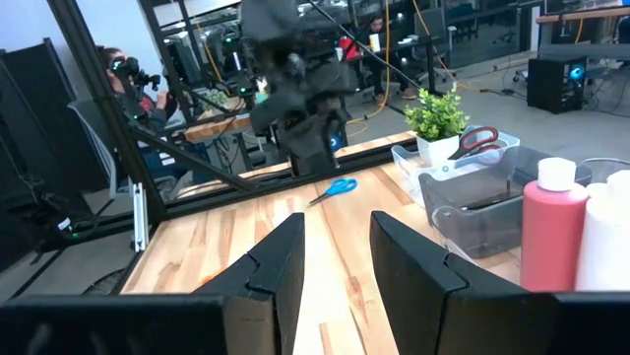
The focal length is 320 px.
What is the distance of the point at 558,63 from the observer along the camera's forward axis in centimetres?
289.6

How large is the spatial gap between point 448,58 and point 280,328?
510.6cm

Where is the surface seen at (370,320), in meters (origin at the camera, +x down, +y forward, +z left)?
(0.175, 0.389, -0.069)

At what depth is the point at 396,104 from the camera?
4.269 metres

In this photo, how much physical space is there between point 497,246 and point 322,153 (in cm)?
27.1

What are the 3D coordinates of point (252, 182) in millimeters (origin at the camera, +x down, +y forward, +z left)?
(14, 801, 153)

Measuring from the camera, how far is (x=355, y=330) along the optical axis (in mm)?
382

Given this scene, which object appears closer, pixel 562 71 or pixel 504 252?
pixel 504 252

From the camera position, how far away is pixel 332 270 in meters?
0.484

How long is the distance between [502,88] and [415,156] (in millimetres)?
3971

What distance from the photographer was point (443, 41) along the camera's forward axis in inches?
173.39

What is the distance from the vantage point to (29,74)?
319.4 centimetres

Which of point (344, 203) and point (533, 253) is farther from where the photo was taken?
point (344, 203)

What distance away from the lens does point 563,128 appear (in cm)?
270.1

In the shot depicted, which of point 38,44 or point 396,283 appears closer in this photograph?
point 396,283

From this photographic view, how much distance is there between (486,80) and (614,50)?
160.7 centimetres

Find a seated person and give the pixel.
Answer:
(123,79)

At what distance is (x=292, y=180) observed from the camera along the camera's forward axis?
30.79 inches
